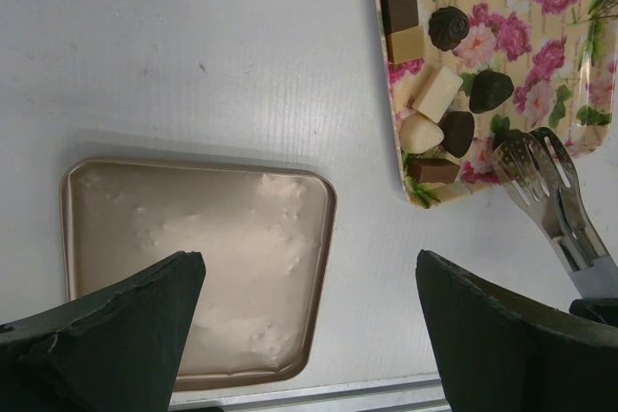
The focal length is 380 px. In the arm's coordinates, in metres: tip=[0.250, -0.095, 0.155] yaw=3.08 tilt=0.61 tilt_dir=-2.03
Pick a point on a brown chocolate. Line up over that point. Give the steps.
Brown chocolate: at (430, 170)
Where the gripper would land: (259, 180)
Offset right in the picture ≈ 0.130 m
Offset up in the picture ≈ 0.004 m
Picture right, in the arm's axes = (cos(yaw), sin(yaw)) = (cos(3.08), sin(3.08)) = (-0.998, 0.062)
Picture up, in the arm's axes = (-sin(yaw), cos(yaw)) = (-0.062, -0.998)
Move = offset right · picture right + offset up · picture up = 0.130 · (-0.998, 0.062) + 0.004 · (-0.062, -0.998) = (-0.130, 0.004) m
Goal = tip + move = (0.250, -0.095) + (-0.130, 0.004) = (0.120, -0.091) m
Length of the move = √((-0.130)² + 0.004²) = 0.130 m
Lined up before the move (within 0.02 m)? 0.130 ≥ 0.02, so no
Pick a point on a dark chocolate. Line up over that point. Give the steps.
Dark chocolate: at (492, 91)
Where the gripper would land: (259, 180)
Offset right in the picture ≈ 0.178 m
Offset up in the picture ≈ 0.063 m
Picture right, in the arm's axes = (cos(yaw), sin(yaw)) = (cos(3.08), sin(3.08)) = (-0.998, 0.062)
Picture up, in the arm's axes = (-sin(yaw), cos(yaw)) = (-0.062, -0.998)
Move = offset right · picture right + offset up · picture up = 0.178 · (-0.998, 0.062) + 0.063 · (-0.062, -0.998) = (-0.182, -0.052) m
Goal = tip + move = (0.250, -0.095) + (-0.182, -0.052) = (0.068, -0.147) m
Length of the move = √((-0.182)² + (-0.052)²) = 0.189 m
Lined up before the move (within 0.02 m)? 0.189 ≥ 0.02, so no
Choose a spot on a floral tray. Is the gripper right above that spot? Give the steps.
Floral tray: at (545, 41)
Where the gripper would land: (259, 180)
Offset right in the picture ≈ 0.237 m
Offset up in the picture ≈ 0.103 m
Picture right, in the arm's axes = (cos(yaw), sin(yaw)) = (cos(3.08), sin(3.08)) = (-0.998, 0.062)
Picture up, in the arm's axes = (-sin(yaw), cos(yaw)) = (-0.062, -0.998)
Move = offset right · picture right + offset up · picture up = 0.237 · (-0.998, 0.062) + 0.103 · (-0.062, -0.998) = (-0.243, -0.088) m
Goal = tip + move = (0.250, -0.095) + (-0.243, -0.088) = (0.007, -0.183) m
Length of the move = √((-0.243)² + (-0.088)²) = 0.258 m
Lined up (within 0.02 m)? 0.258 ≥ 0.02, so no
